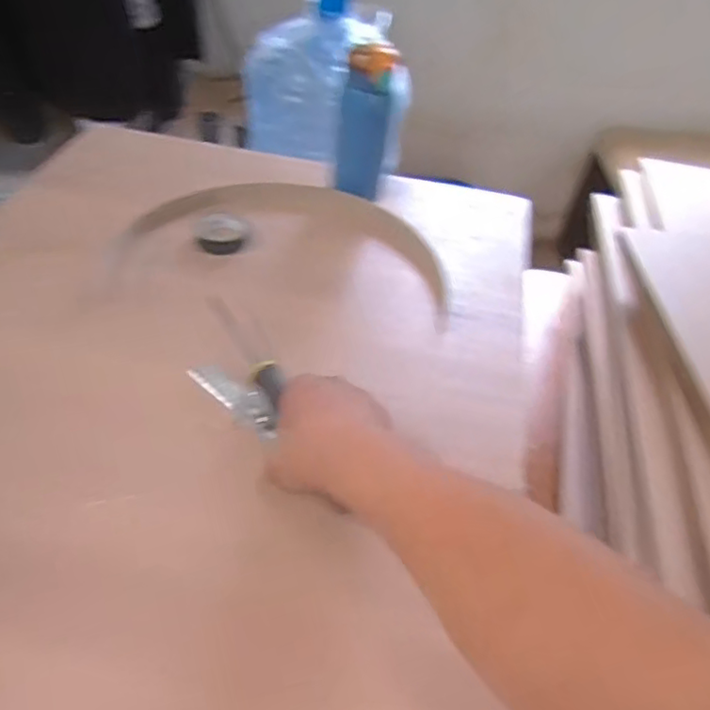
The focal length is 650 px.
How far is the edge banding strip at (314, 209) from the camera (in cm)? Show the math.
Endpoints: (126, 230), (449, 296)
True span: about 36.7 cm
Span in pixels = sqrt((449 - 126)^2 + (296 - 230)^2) = 330 px
Distance from the camera = focal length * true span / span in pixels = 650 * 36.7 / 330 = 72.3 cm
